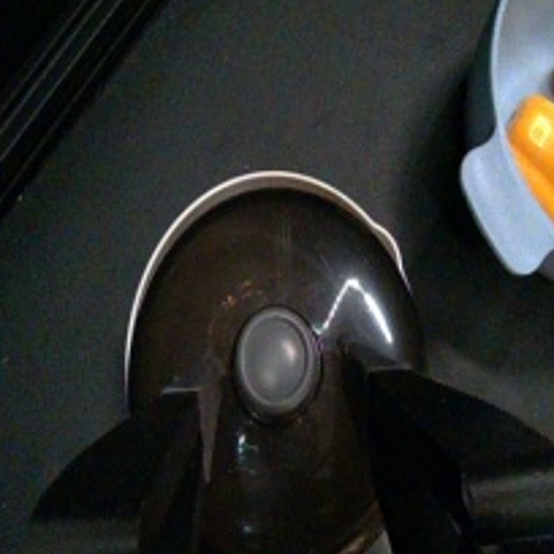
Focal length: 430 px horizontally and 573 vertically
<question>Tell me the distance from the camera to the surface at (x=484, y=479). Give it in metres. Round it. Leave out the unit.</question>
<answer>0.07</answer>
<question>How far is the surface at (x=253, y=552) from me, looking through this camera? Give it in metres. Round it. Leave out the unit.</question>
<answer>0.14</answer>
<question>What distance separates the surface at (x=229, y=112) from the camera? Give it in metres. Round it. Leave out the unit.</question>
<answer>0.20</answer>
